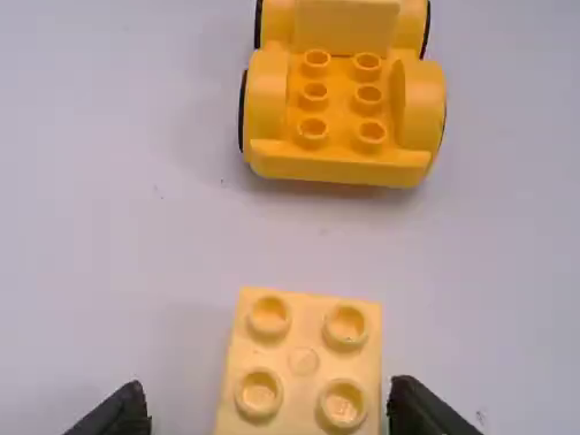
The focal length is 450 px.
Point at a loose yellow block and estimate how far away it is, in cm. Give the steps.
Location: (304, 380)
Opposite edges: (219, 399), (381, 399)
Size in the image = 381 - 219 = 162 px
Real size ≈ 3.1 cm
Depth = focal length × real size / size in the image = 450 × 3.1 / 162 = 8.6 cm
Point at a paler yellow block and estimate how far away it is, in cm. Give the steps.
Location: (349, 15)
Opposite edges: (295, 7), (402, 7)
Size in the image = 402 - 295 = 107 px
Real size ≈ 3.3 cm
Depth = focal length × real size / size in the image = 450 × 3.3 / 107 = 13.9 cm
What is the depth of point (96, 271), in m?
0.13
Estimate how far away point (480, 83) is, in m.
0.18
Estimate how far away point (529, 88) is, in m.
0.17
